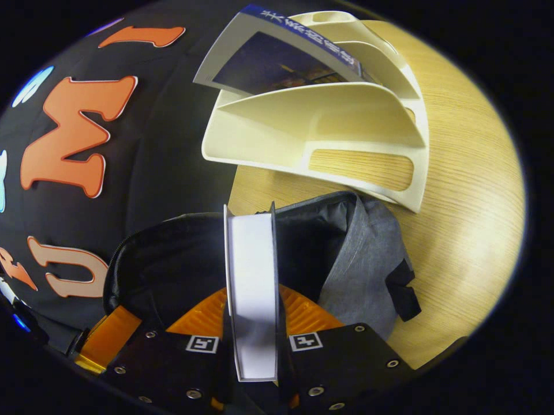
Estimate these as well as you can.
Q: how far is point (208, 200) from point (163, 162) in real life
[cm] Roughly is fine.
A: Roughly 19 cm in a straight line.
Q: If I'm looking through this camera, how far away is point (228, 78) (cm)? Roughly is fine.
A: The camera is 18 cm from point (228, 78).
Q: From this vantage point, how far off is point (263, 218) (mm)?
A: That's 126 mm.
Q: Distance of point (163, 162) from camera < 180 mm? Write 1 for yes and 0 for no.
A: 0
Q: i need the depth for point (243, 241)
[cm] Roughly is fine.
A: Somewhere near 12 cm.
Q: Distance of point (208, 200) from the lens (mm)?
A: Roughly 537 mm from the viewpoint.
